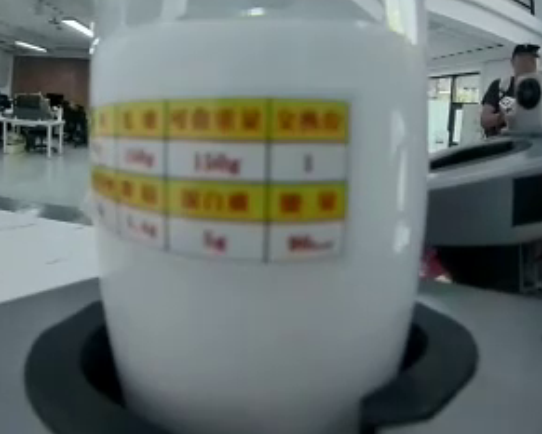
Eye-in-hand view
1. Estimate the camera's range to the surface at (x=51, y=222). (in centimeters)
About 67.2cm from the camera.
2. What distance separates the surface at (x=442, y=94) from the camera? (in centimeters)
I'd estimate 522.6cm.
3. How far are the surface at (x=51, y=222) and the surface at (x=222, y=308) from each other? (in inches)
Around 33.6in.
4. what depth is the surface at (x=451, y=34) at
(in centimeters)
Around 334.0cm.
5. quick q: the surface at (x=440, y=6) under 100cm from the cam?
Nope
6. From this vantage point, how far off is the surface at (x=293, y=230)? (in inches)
Estimated at 2.1in.
